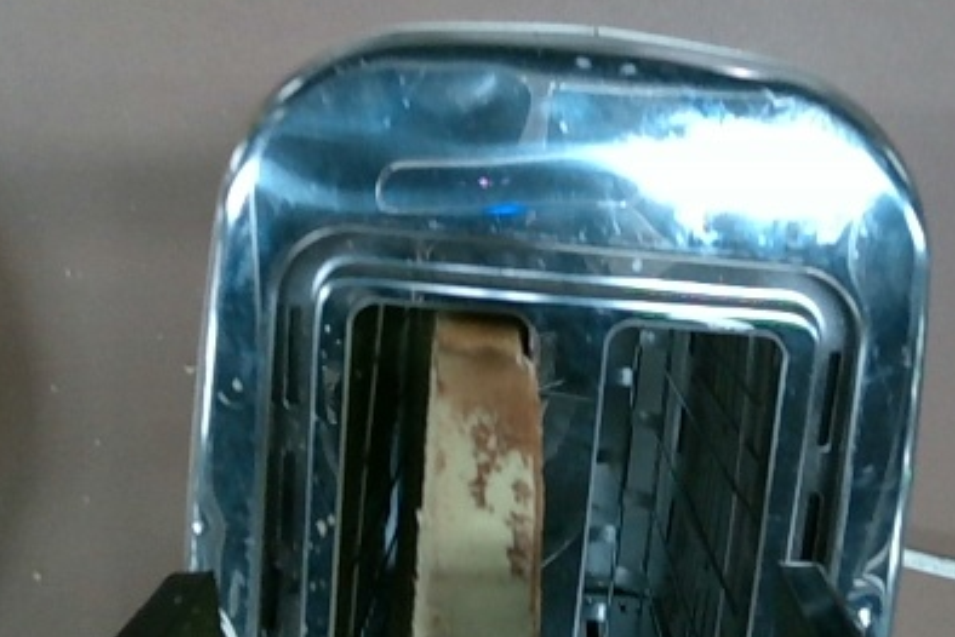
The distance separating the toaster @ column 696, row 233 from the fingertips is 7.5 cm.
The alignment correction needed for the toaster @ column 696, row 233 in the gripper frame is 3.8 cm right and 5.9 cm up.
